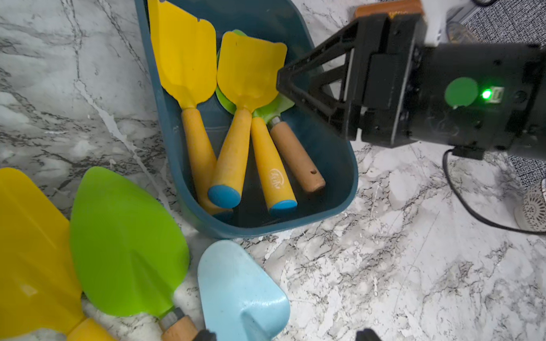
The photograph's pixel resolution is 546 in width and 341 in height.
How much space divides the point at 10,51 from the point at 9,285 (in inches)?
6.44

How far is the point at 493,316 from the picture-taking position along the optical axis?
35.0 cm

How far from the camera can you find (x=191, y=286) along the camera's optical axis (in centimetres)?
21.0

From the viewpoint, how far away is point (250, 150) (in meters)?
0.273

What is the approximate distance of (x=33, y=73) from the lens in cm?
21.8

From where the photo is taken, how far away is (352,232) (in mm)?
298

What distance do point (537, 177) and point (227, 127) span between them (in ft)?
2.205

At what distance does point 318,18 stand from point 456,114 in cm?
33.8

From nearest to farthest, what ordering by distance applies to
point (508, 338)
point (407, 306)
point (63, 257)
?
point (63, 257) → point (407, 306) → point (508, 338)

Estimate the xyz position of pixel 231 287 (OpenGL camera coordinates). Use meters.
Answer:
(-0.032, -0.086, -0.207)

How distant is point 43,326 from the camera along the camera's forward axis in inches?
6.33

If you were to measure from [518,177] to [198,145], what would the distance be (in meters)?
0.657

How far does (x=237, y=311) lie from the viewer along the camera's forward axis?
0.673 ft

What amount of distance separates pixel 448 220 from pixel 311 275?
0.256 meters

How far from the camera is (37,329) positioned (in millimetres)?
165

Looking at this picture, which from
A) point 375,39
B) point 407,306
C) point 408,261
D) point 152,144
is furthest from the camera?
point 408,261

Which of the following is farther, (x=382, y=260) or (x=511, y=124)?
(x=382, y=260)

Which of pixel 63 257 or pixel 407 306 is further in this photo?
pixel 407 306

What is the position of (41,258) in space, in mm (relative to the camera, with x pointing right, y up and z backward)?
(-146, -53, -173)

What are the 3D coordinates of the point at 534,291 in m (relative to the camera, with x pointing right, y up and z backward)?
(0.434, -0.188, -0.420)

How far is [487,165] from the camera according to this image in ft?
1.650

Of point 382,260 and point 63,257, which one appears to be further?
point 382,260

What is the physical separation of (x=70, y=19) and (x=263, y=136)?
0.627ft
